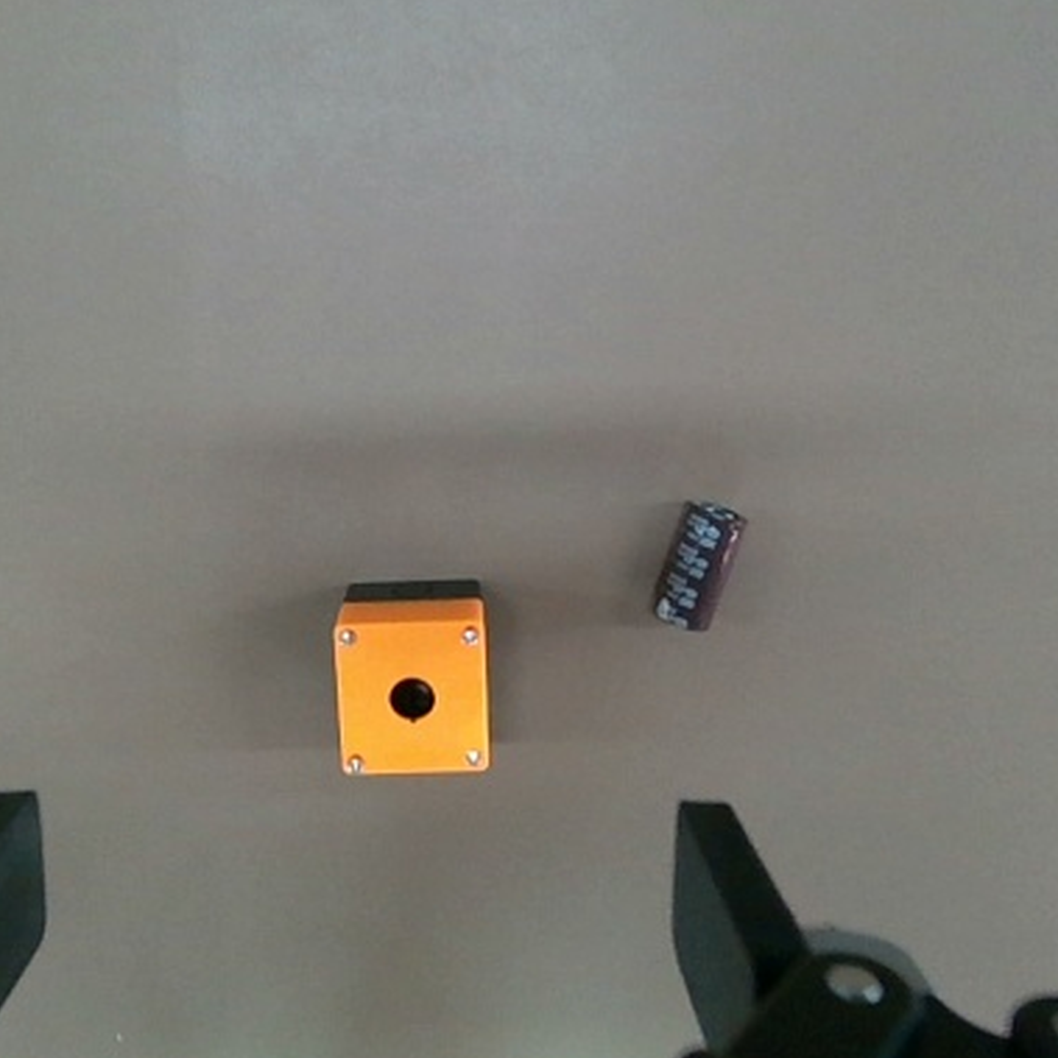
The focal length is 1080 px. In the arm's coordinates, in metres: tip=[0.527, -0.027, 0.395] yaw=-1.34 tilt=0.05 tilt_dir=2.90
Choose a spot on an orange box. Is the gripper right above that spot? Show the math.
Orange box: at (411, 640)
Going straight down, the gripper lands at: (428, 426)
Offset right in the picture ≈ -0.009 m
Offset up in the picture ≈ -0.094 m
Picture right, in the arm's axes = (cos(yaw), sin(yaw)) = (cos(-1.34), sin(-1.34)) = (0.229, -0.973)
Picture up, in the arm's axes = (-sin(yaw), cos(yaw)) = (0.973, 0.229)
Move = offset right · picture right + offset up · picture up = -0.009 · (0.229, -0.973) + (-0.094) · (0.973, 0.229) = (-0.094, -0.013) m
Goal = tip + move = (0.527, -0.027) + (-0.094, -0.013) = (0.433, -0.040) m
Distance to move = √((-0.094)² + (-0.013)²) = 0.095 m
Lined up (within 0.02 m)? 0.095 ≥ 0.02, so no
